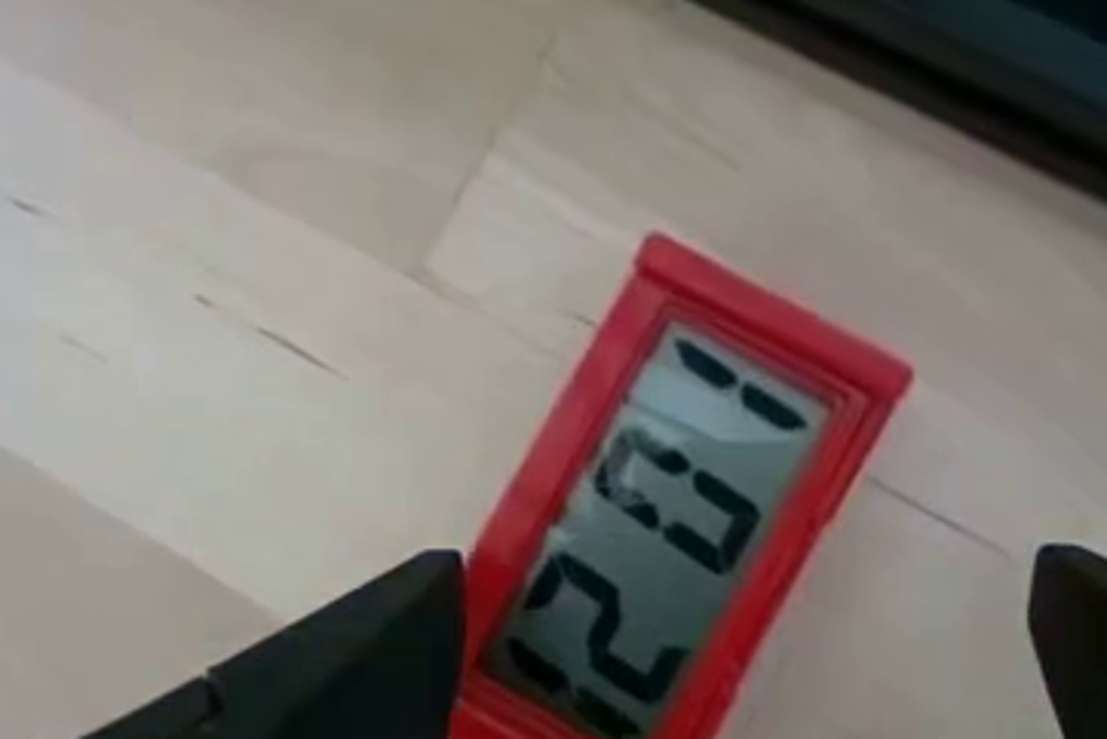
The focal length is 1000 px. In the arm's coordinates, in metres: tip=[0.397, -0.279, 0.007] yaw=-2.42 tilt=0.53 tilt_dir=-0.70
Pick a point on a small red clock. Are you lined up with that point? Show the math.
Small red clock: pixel (728, 400)
Spot straight below the gripper: (764, 595)
Error right in the picture ≈ -0.004 m
Error up in the picture ≈ 0.022 m
Picture right, in the arm's axes = (cos(yaw), sin(yaw)) = (cos(-2.42), sin(-2.42)) = (-0.751, -0.661)
Picture up, in the arm's axes = (-sin(yaw), cos(yaw)) = (0.661, -0.751)
Move = error right * picture right + error up * picture up = -0.004 * (-0.751, -0.661) + 0.022 * (0.661, -0.751) = (0.018, -0.014) m
Goal = tip + move = (0.397, -0.279) + (0.018, -0.014) = (0.415, -0.293) m
Distance to move = sqrt(0.018^2 + (-0.014)^2) = 0.023 m
Lined up (within 0.02 m)? 0.023 >= 0.02, so no
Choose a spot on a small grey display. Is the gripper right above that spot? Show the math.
Small grey display: pixel (654, 538)
Spot straight below the gripper: (764, 595)
Error right in the picture ≈ -0.013 m
Error up in the picture ≈ 0.006 m
Picture right, in the arm's axes = (cos(yaw), sin(yaw)) = (cos(-2.42), sin(-2.42)) = (-0.751, -0.661)
Picture up, in the arm's axes = (-sin(yaw), cos(yaw)) = (0.661, -0.751)
Move = error right * picture right + error up * picture up = -0.013 * (-0.751, -0.661) + 0.006 * (0.661, -0.751) = (0.014, 0.004) m
Goal = tip + move = (0.397, -0.279) + (0.014, 0.004) = (0.411, -0.275) m
Distance to move = sqrt(0.014^2 + 0.004^2) = 0.015 m
Lined up (within 0.02 m)? 0.015 < 0.02, so yes
